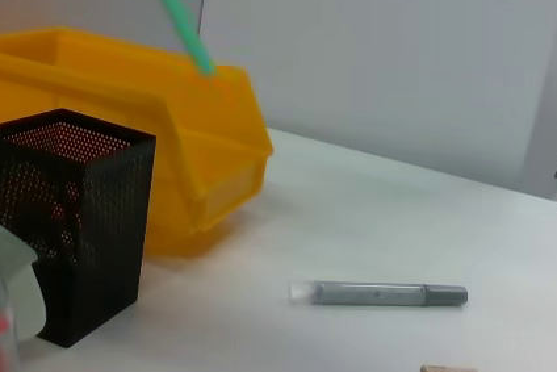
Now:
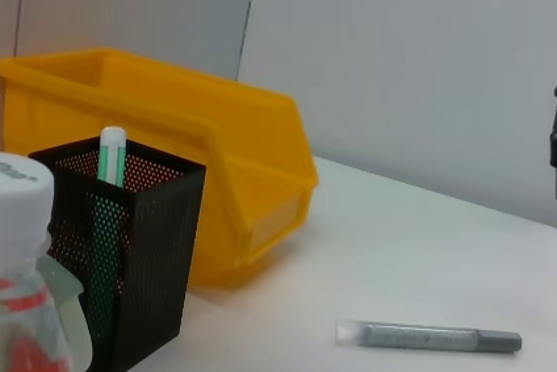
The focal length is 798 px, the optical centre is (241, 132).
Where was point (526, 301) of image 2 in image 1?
[475, 258]
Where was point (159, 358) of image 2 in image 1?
[117, 323]
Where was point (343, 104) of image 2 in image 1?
[301, 77]
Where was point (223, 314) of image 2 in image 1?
[181, 281]
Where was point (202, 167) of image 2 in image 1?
[152, 137]
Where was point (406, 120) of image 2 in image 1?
[362, 90]
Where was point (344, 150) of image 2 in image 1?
[304, 122]
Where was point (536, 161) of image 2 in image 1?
[488, 125]
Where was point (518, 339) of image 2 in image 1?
[464, 293]
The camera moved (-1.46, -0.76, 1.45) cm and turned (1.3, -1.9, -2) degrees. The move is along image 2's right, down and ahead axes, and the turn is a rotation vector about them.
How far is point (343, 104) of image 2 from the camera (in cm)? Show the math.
Same point in image 1: (301, 77)
Lens distortion: small
With the camera's turn undone = (301, 77) rotated by (-1.3, 1.9, 2) degrees = (329, 98)
Shift in x = 329 − 343 = -14 px
Pixels from centre = 329 − 241 = 88 px
Depth = (focal length × move right − pixels from centre × move ahead) / shift = (798 × (-1.46) − 88 × 1.45) / (-14) = (-1165.08 − 127.6) / (-14) = -1292.68 / (-14) = 92.3 cm
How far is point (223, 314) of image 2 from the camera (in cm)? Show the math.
Same point in image 1: (181, 281)
Lens distortion: small
With the camera's turn undone = (181, 281) rotated by (-1.3, 1.9, 2) degrees = (202, 298)
Shift in x = 202 − 223 = -21 px
Pixels from centre = 202 − 241 = -39 px
Depth = (focal length × move right − pixels from centre × move ahead) / shift = (798 × (-1.46) − (-39) × 1.45) / (-21) = (-1165.08 − (-56.55)) / (-21) = -1108.53 / (-21) = 52.8 cm
